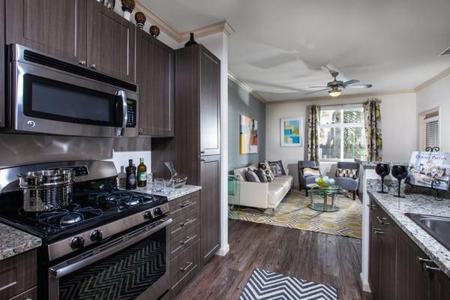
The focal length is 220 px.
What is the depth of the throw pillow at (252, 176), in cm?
418.4
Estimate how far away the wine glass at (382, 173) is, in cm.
177.9
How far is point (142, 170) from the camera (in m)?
2.09
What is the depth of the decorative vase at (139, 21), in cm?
198.9
